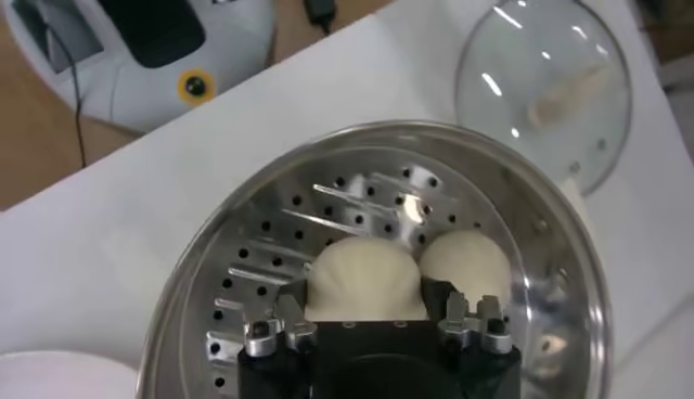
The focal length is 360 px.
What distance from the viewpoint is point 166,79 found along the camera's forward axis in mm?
830

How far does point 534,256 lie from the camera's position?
287 millimetres

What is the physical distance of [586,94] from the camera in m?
0.50

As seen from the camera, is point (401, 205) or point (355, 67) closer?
point (401, 205)

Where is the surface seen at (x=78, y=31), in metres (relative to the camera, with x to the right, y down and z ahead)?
(-0.614, -0.395, 0.801)

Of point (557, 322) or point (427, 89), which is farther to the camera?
point (427, 89)

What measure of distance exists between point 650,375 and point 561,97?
41.3 cm

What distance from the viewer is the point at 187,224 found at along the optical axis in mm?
380

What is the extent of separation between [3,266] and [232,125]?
25.5 centimetres

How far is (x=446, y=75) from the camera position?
17.97 inches

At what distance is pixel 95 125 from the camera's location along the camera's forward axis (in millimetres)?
1027

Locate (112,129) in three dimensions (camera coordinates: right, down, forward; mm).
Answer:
(-698, -225, 1040)

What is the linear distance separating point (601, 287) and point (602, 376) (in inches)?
2.63

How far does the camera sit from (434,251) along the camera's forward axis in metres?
0.27

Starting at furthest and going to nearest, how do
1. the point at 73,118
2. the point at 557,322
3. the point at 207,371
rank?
the point at 73,118 → the point at 557,322 → the point at 207,371

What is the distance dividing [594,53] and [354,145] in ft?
1.48

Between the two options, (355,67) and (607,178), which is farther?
(607,178)

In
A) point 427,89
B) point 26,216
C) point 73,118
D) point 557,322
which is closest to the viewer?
point 557,322

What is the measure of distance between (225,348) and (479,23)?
48.0 centimetres

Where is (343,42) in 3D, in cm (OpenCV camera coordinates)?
(-0.8, -19.4, 42.3)

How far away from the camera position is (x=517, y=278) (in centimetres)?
30.4

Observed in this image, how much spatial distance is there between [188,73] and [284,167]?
30.92 inches

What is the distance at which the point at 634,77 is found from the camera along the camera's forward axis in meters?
0.52
